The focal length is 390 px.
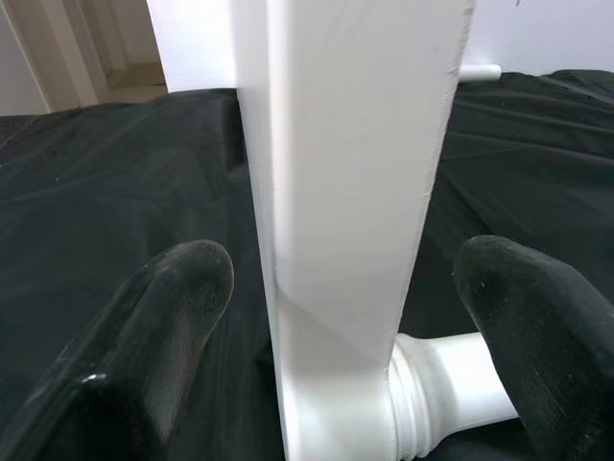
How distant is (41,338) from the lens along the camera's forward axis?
0.753 feet

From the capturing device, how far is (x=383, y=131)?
0.240ft

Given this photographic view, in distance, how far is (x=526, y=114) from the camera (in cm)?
48.7

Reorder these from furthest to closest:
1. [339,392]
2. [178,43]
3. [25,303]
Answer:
[178,43] > [25,303] > [339,392]

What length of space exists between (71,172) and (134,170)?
0.219 ft

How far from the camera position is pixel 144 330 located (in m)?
0.06

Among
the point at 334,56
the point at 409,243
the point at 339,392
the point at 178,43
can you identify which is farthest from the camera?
the point at 178,43

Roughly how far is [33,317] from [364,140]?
26.3 cm

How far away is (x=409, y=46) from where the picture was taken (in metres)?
0.06

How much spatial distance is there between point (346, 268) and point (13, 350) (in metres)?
0.23

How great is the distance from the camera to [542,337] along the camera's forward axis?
2.62 inches

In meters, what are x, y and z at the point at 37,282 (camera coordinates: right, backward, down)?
(-0.194, -0.274, 0.038)

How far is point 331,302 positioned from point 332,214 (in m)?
0.03

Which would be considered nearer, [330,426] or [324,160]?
[324,160]

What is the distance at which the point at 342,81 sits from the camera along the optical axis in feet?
0.22

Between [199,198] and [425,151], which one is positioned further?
[199,198]

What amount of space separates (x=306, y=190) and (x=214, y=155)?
359 mm

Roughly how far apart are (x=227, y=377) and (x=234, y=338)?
2.5 cm

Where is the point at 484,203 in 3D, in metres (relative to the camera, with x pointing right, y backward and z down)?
(0.144, -0.320, -0.022)

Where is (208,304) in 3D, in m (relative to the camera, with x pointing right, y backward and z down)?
(-0.023, -0.090, 0.017)

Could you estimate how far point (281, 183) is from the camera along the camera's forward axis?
8.0cm

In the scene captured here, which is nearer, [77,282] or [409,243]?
[409,243]

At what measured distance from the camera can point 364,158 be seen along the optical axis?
0.08 metres
